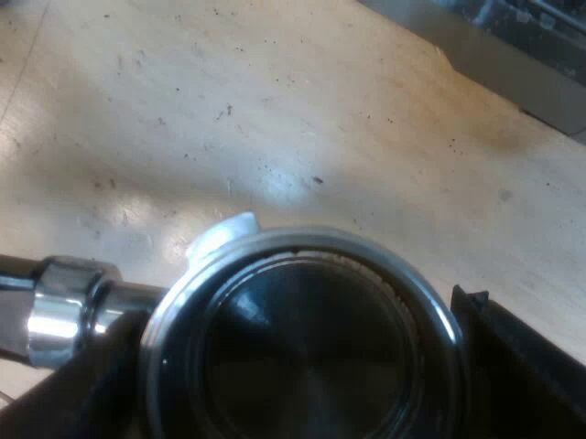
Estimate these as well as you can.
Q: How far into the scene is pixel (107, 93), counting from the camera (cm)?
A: 26.0 centimeters
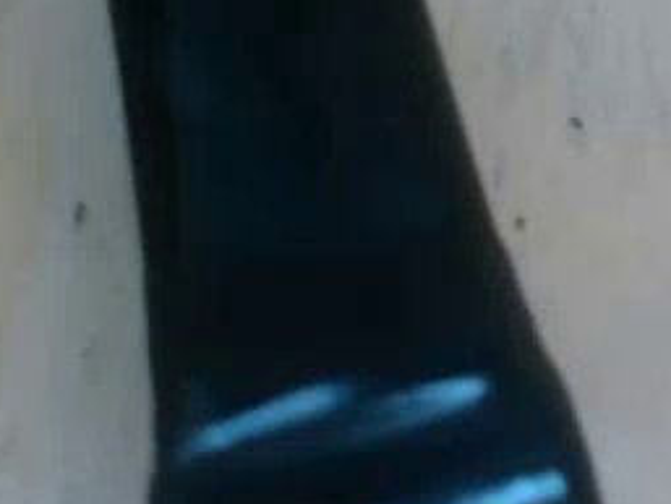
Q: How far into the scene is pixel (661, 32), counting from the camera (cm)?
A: 27.9 centimeters
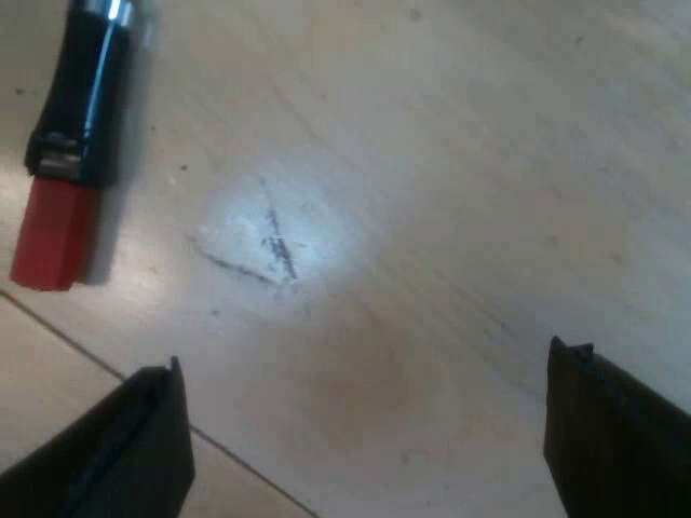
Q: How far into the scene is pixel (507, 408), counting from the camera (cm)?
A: 29.5 centimeters
